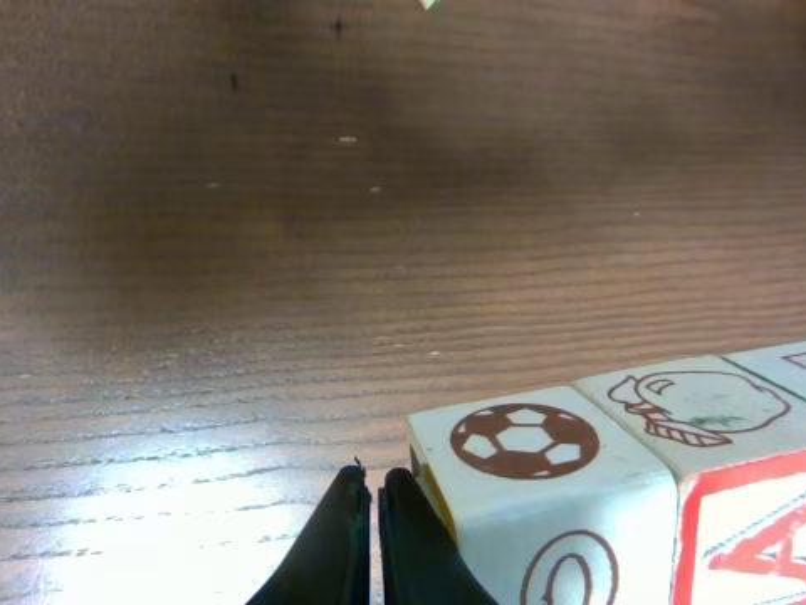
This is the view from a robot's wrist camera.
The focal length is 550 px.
Query: I'm aiming for the block at pixel (766, 459): left or right from here?
Result: Right.
Query: How should the TCP move vertically in its camera image, up or down, to point straight at the block at pixel (766, 459)?
Result: Up.
